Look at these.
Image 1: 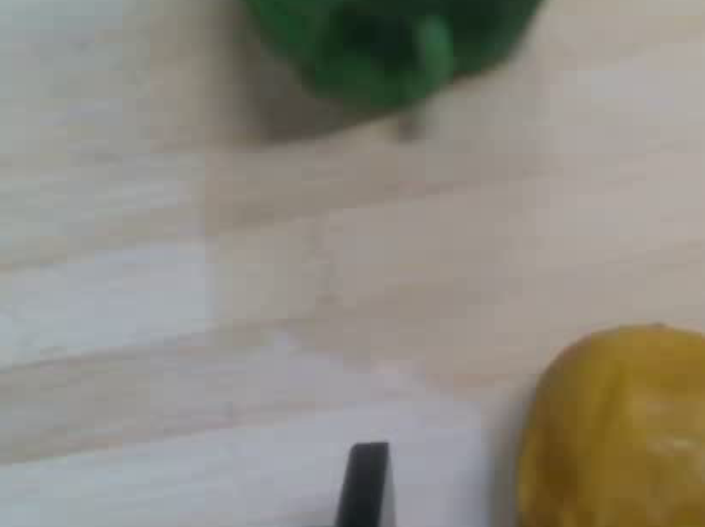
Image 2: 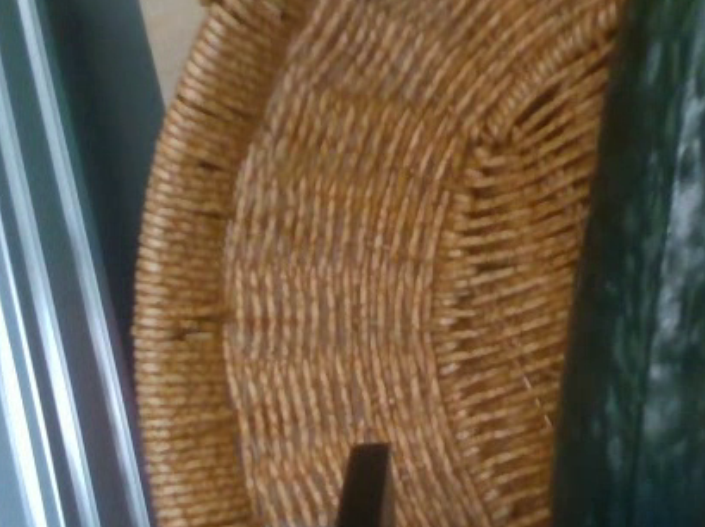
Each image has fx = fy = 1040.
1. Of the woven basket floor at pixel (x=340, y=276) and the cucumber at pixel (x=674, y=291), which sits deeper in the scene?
the woven basket floor
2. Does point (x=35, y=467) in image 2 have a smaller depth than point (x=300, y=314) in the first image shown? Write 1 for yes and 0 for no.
0
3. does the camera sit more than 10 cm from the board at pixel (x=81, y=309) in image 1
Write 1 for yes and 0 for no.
1
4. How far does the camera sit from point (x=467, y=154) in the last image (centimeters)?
~25.9 cm
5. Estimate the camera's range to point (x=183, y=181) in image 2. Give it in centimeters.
~24.5 cm
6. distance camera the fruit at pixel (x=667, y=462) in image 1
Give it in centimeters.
~19.2 cm
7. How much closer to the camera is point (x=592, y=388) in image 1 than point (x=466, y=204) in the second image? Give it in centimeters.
5.7 cm
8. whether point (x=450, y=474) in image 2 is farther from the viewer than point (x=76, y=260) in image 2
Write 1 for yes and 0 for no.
0
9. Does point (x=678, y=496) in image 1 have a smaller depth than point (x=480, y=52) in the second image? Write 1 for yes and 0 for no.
1
